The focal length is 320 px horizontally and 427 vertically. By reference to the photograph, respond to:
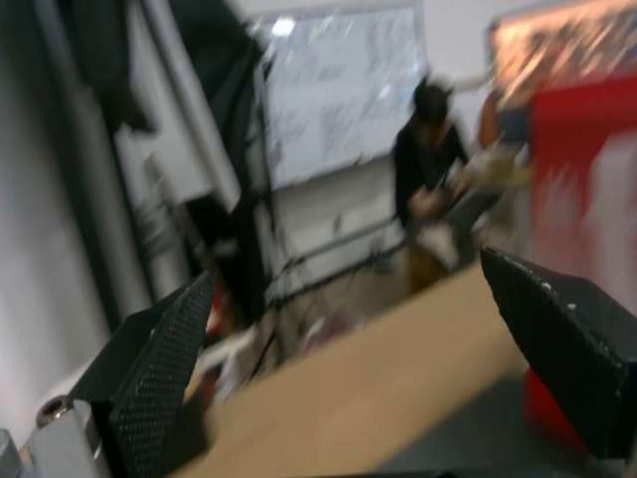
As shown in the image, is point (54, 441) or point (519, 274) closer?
point (54, 441)

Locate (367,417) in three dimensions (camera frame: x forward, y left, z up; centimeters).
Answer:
(41.1, -6.4, -16.7)

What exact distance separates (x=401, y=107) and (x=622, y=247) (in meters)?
2.70

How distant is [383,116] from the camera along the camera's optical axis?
271.1 cm

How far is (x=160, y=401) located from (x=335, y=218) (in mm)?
2719

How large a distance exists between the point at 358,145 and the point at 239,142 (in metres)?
1.73

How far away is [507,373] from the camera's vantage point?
0.41 meters

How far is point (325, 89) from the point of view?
246.7cm

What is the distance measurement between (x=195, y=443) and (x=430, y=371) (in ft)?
1.09

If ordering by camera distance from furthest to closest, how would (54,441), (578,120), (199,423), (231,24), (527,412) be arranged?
(231,24), (199,423), (527,412), (578,120), (54,441)

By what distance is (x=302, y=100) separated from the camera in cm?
240.8

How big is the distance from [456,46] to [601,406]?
3.32 m

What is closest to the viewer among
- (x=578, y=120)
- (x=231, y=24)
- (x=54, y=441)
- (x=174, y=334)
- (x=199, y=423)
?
(x=54, y=441)

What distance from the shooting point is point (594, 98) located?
0.878ft

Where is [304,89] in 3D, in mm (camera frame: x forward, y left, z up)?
(2403, 99, 855)

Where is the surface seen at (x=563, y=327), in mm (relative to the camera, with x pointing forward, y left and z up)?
(81, -62, -16)

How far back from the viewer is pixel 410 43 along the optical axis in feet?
8.92

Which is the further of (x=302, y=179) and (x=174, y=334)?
(x=302, y=179)

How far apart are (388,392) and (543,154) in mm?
281

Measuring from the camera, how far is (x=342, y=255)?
2862 millimetres

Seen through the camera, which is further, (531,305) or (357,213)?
(357,213)

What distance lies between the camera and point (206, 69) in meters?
1.02

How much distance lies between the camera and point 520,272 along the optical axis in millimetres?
98
